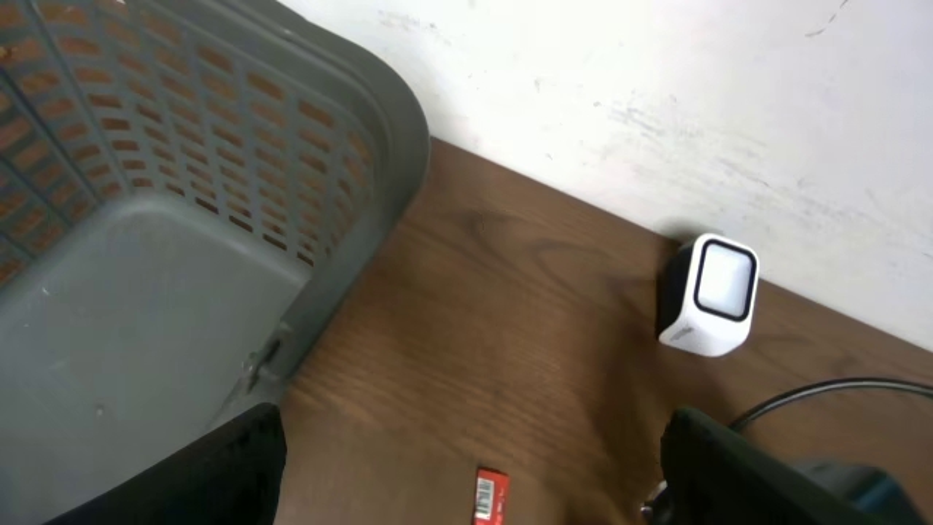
TCP to the grey basket at (x=201, y=118), side/vertical/depth components? Answer: 20.5 centimetres to the left, 1.3 centimetres up, 29.9 centimetres forward.
